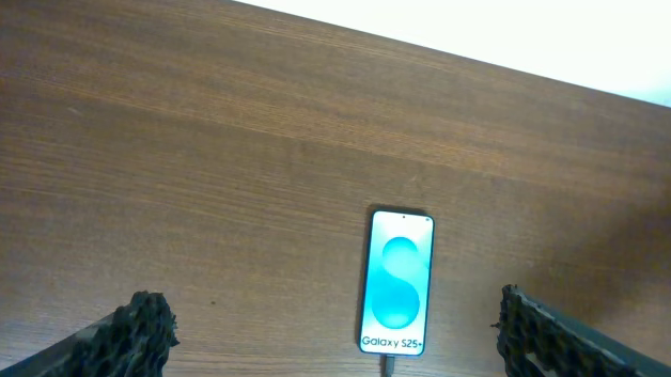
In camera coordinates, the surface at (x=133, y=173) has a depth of 371 millimetres.
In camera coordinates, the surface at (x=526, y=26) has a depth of 378 millimetres.
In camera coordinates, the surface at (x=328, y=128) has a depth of 411 millimetres.
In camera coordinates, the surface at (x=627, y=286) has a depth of 453 millimetres.
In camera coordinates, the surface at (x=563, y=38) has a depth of 389 millimetres.
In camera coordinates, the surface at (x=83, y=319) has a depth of 347 millimetres.
